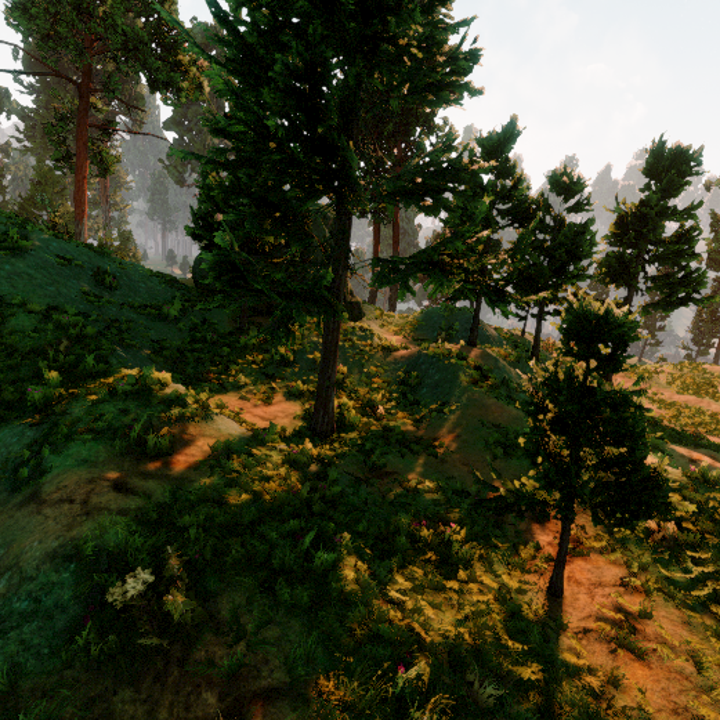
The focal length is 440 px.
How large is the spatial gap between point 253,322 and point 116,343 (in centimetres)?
454

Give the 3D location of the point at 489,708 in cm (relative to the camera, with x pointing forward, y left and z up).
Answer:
(390, -118, -313)

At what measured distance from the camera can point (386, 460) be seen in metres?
8.67

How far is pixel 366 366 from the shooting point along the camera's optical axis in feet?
42.0

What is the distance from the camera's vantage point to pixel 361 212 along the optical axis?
28585mm

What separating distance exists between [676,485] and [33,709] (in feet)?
26.7

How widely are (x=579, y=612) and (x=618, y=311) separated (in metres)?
3.51

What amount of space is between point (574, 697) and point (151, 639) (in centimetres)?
376

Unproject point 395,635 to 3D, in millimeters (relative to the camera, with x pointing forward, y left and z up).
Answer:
(4384, -370, -2738)

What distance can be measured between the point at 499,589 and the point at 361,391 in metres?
6.98

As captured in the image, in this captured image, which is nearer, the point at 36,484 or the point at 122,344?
the point at 36,484

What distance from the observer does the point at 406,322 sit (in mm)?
19630

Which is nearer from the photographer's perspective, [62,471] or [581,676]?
[581,676]

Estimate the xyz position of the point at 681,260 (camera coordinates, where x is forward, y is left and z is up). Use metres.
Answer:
(20.55, -15.63, 4.81)

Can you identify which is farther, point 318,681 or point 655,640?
point 655,640

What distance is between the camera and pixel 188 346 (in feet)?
39.5

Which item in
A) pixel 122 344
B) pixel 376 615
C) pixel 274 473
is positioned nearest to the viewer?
pixel 376 615

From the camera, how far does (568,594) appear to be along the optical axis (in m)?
5.30

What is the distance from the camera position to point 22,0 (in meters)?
28.4

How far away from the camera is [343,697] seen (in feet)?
12.1

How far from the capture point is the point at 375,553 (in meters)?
5.58

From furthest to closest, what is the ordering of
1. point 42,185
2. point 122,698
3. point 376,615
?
point 42,185 > point 376,615 > point 122,698

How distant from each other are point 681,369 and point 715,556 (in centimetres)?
2469
